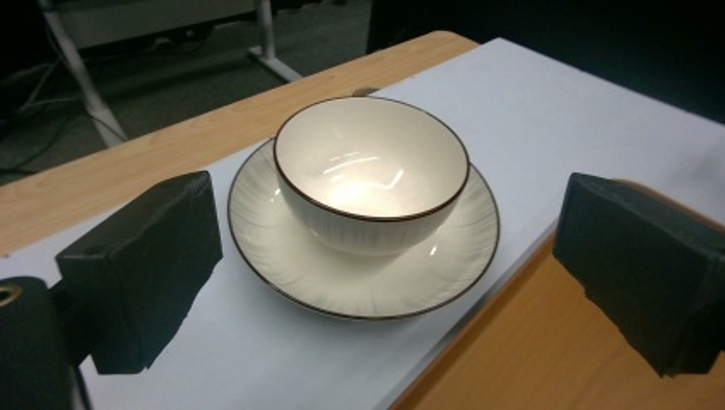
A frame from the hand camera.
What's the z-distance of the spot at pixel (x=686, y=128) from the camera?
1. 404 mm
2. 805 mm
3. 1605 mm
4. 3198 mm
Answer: 1.
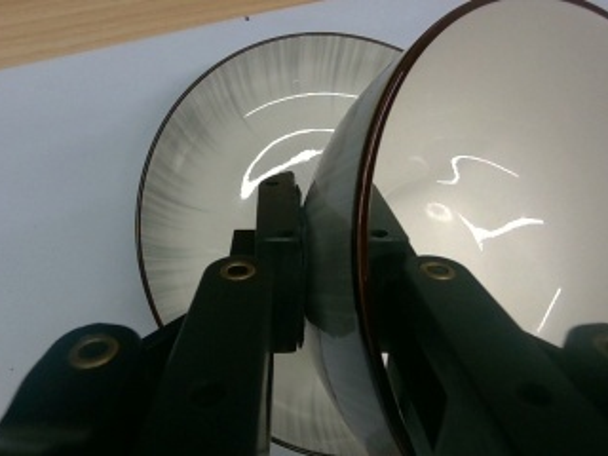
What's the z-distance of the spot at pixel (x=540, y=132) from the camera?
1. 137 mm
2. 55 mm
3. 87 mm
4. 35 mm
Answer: 1.
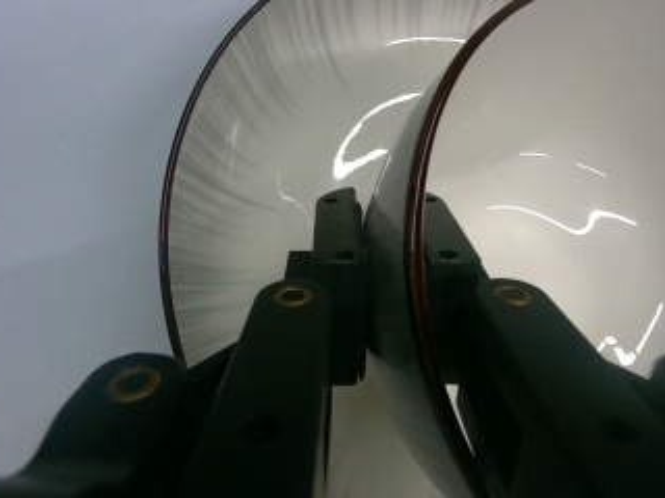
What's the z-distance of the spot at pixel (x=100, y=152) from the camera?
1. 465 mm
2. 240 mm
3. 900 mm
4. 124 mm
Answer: 4.
